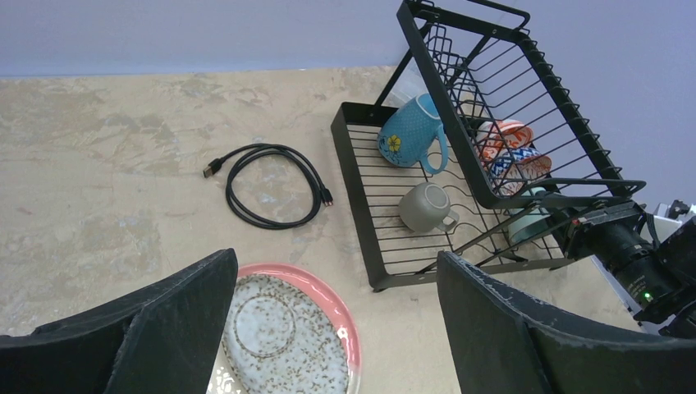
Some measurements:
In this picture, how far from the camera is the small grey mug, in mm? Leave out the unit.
497
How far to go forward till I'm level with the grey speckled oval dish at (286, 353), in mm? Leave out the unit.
50
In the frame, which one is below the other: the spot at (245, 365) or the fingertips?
The spot at (245, 365).
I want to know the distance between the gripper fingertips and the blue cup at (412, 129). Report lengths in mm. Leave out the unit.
411
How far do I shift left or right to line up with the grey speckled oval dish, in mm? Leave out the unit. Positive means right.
-65
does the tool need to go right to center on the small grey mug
Yes.
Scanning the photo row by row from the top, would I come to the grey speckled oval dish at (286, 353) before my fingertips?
No.
